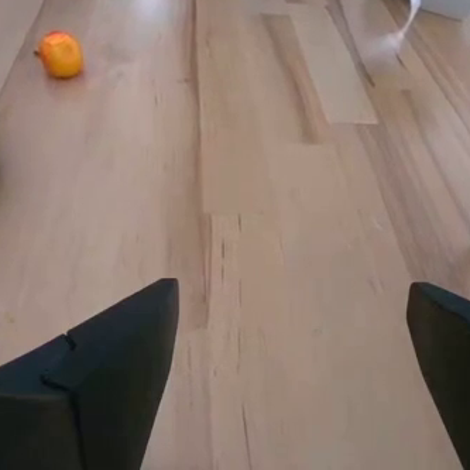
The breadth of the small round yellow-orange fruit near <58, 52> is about 1.1 in.
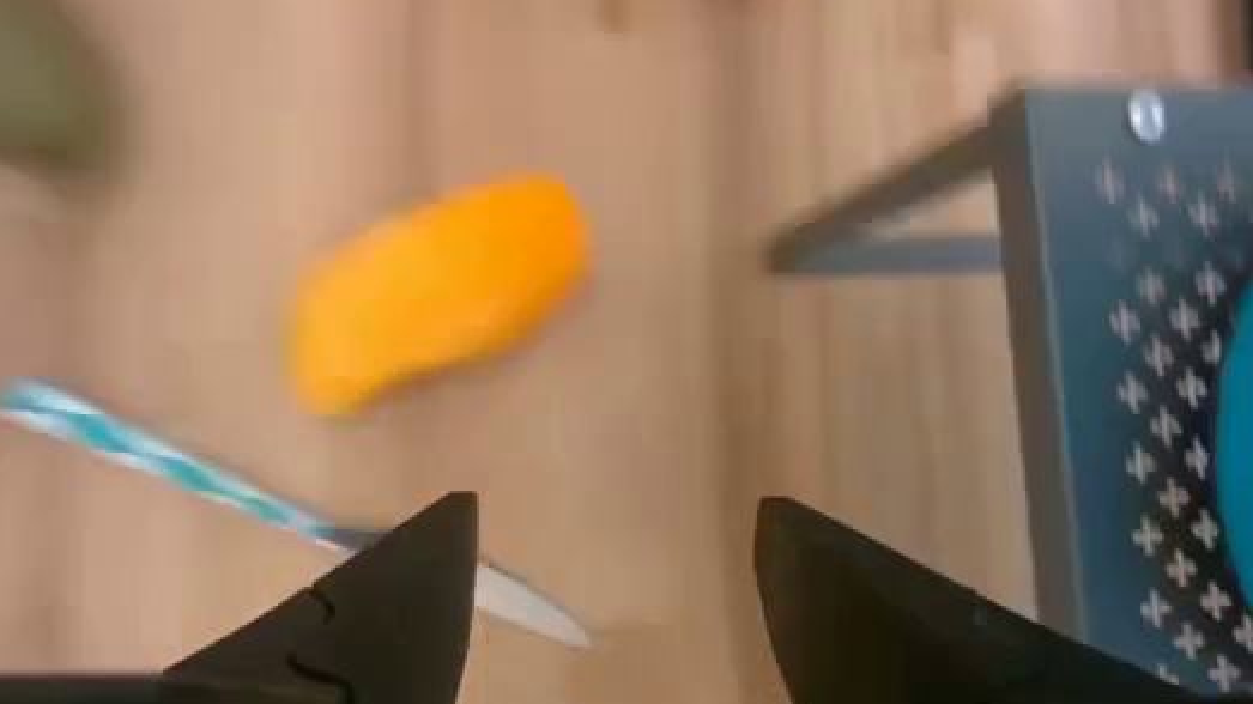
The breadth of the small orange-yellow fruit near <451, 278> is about 2.1 in.
